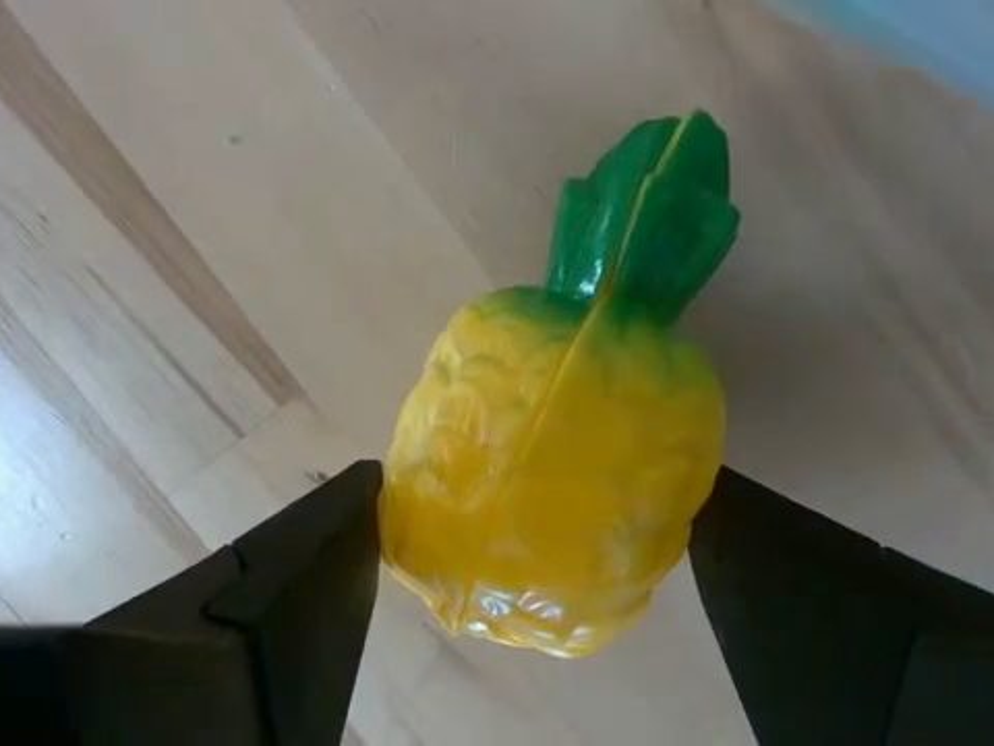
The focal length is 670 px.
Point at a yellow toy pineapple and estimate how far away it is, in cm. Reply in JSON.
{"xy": [551, 469], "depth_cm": 8.2}
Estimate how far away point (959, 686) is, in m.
0.053
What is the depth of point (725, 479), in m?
0.097
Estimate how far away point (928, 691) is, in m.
0.056
